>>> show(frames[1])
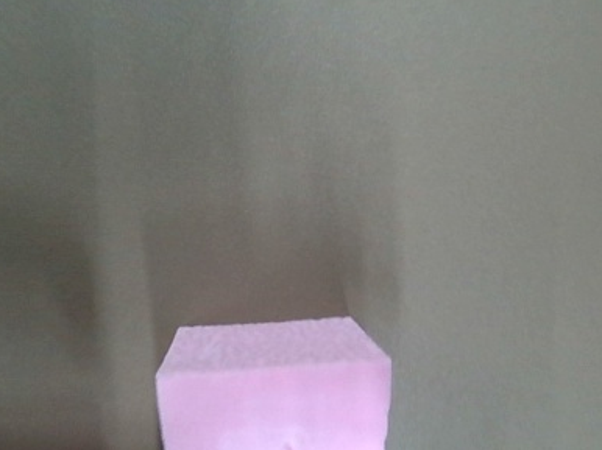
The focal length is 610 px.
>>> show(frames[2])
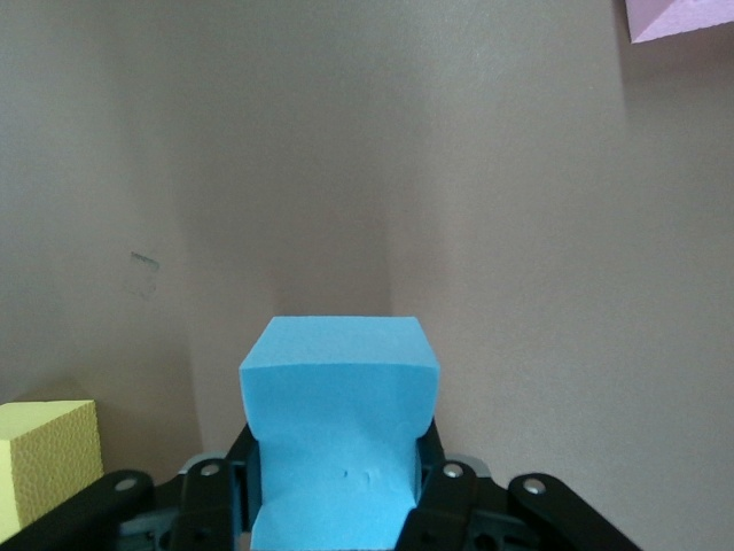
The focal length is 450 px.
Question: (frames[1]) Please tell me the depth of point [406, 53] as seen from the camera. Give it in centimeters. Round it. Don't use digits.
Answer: Twenty-one centimetres

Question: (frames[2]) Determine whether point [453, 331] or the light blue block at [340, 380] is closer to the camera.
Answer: The light blue block at [340, 380]

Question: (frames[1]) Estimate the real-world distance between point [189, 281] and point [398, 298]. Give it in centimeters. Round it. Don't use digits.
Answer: Seven centimetres

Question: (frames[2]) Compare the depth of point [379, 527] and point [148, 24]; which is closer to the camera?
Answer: Point [379, 527]

